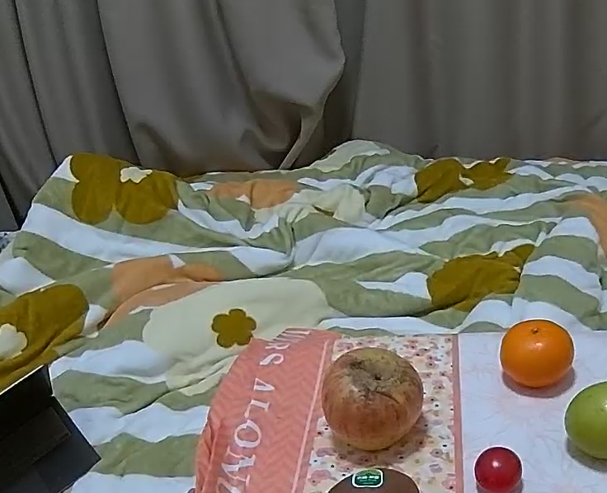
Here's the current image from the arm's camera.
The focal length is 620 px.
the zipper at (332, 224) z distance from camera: Not found
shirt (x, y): Not found
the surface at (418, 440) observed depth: 41.8 cm
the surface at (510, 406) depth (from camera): 43.0 cm
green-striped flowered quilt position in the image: (362, 254)
